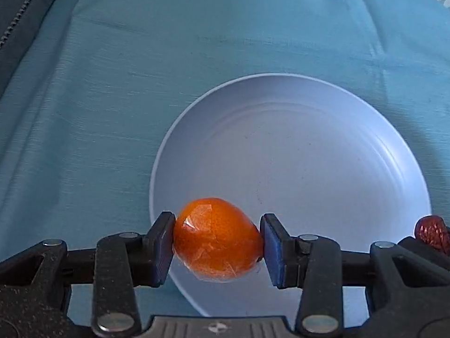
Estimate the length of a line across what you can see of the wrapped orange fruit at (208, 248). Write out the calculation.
Real size: about 3.1 cm
Edges: (189, 270), (242, 212)
Apparent size = sqrt((242 - 189)^2 + (270 - 212)^2) = 79 px
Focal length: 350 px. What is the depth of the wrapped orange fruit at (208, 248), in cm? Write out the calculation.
Depth = focal length * real size / apparent size = 350 * 3.1 / 79 = 13.7 cm
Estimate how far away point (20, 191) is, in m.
0.205
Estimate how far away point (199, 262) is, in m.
0.127
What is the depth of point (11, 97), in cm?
25.4
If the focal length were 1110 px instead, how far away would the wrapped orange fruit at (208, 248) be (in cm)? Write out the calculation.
Depth = focal length * real size / apparent size = 1110 * 3.1 / 79 = 43.6 cm
